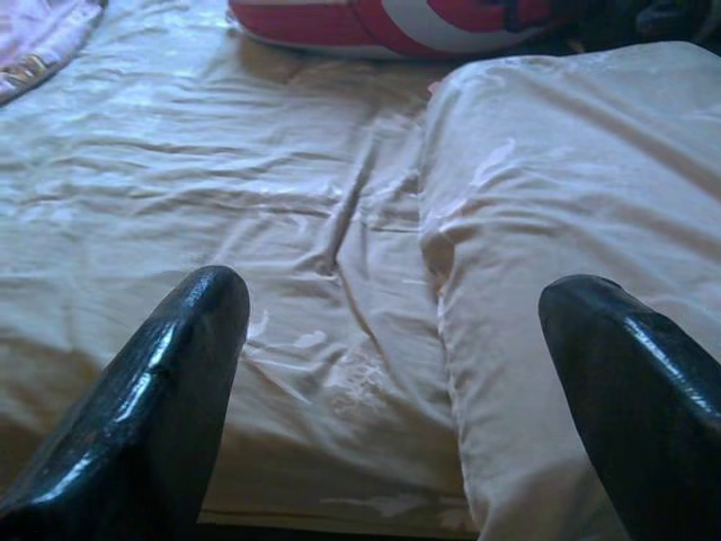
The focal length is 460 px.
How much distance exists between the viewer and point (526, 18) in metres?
0.74

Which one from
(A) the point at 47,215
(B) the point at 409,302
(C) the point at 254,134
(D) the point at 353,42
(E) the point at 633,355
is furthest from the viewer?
(D) the point at 353,42

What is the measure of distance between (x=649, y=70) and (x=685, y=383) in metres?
0.64

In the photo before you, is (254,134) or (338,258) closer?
(338,258)

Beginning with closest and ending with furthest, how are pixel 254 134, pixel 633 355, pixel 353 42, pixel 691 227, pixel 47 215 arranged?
pixel 633 355 < pixel 691 227 < pixel 47 215 < pixel 254 134 < pixel 353 42

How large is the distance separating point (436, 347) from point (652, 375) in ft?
1.17

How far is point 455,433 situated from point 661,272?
0.623ft

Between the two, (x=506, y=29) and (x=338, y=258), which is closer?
(x=338, y=258)

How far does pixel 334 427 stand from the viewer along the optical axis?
38.4 centimetres

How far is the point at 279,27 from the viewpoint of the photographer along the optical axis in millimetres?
819

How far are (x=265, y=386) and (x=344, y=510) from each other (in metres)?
0.14

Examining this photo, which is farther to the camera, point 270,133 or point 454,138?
point 270,133

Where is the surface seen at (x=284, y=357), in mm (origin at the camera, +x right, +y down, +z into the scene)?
(-73, 79, 415)

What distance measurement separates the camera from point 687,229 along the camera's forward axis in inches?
14.16

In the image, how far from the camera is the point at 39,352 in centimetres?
41.2

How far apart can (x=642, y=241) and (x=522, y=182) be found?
11.5 centimetres

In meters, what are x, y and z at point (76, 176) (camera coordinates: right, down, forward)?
(-0.375, -0.121, 0.594)

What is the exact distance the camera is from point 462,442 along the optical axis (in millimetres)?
324

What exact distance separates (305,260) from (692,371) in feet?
1.48

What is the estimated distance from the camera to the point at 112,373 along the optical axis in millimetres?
64

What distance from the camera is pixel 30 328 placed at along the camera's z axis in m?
0.43

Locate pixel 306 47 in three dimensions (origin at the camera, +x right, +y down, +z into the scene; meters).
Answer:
(-0.107, -0.404, 0.840)

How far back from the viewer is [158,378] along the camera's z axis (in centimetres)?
6.3
